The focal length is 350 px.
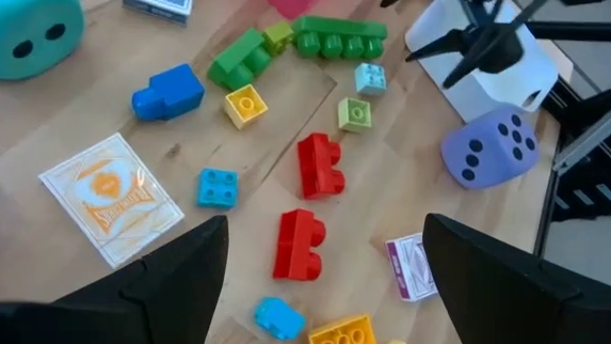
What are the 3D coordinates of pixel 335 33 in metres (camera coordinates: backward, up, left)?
(-0.411, 0.165, -0.036)

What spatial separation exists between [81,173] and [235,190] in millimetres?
122

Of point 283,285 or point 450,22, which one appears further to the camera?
point 450,22

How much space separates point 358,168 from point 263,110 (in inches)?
5.19

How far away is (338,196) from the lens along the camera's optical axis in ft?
1.25

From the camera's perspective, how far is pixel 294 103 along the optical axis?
0.39m

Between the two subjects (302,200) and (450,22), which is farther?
(450,22)

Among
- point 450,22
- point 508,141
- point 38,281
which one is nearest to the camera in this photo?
point 38,281

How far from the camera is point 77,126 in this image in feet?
0.95

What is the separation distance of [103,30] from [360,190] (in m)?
0.31

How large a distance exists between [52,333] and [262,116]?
1.113 ft

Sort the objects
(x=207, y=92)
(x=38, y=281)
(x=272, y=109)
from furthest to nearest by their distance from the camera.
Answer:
(x=272, y=109) → (x=207, y=92) → (x=38, y=281)

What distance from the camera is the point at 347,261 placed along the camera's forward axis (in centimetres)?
36.3

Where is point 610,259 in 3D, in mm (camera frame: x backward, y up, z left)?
(-2026, -502, -1762)

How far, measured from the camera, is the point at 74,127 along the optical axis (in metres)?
0.29

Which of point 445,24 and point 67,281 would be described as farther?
point 445,24

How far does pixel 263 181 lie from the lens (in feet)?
1.15

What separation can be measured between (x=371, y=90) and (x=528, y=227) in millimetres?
307

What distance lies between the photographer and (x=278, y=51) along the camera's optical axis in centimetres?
39.2

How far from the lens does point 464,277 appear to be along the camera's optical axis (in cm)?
8.6

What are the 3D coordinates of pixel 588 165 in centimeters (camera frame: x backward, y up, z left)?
(-65.1, 1.3, -52.8)

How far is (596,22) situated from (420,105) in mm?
289

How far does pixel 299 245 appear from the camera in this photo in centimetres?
31.1
